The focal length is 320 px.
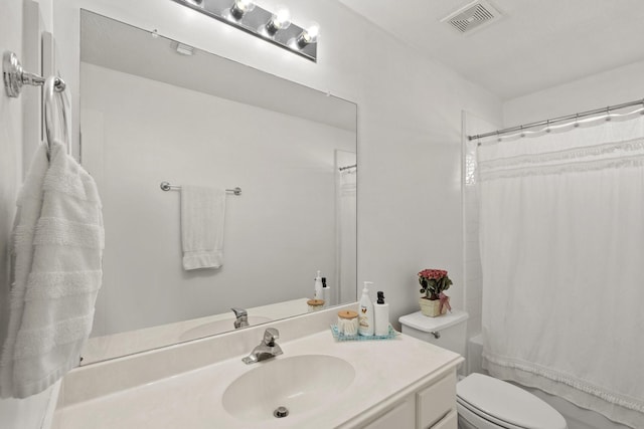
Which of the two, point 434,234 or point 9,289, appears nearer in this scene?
point 9,289

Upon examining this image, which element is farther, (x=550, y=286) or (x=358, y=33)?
(x=550, y=286)

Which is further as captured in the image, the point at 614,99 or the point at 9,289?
the point at 614,99

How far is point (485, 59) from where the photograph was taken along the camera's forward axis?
209cm

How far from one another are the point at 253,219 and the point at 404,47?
140 cm

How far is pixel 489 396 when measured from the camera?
1583 millimetres

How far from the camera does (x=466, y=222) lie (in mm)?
2303

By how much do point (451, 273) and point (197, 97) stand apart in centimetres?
188

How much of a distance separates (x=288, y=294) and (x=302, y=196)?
44 cm

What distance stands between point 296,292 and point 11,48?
117cm

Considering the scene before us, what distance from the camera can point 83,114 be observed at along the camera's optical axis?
0.94 meters

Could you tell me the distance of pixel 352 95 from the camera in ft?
5.23

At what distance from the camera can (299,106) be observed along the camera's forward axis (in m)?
1.41

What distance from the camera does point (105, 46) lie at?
0.97 meters

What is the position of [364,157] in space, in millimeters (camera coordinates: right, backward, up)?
(221, -1636, 297)

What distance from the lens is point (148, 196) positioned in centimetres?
105

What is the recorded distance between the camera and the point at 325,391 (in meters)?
1.11

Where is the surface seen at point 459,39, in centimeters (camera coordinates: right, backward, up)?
(81, -187, 104)

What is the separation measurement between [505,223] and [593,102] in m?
1.15

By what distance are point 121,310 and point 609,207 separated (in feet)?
7.69

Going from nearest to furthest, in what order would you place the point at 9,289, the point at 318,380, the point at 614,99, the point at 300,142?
the point at 9,289, the point at 318,380, the point at 300,142, the point at 614,99

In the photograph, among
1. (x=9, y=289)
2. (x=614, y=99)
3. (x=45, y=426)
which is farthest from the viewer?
(x=614, y=99)

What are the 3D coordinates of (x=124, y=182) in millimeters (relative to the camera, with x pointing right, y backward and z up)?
(-632, -1009, 103)
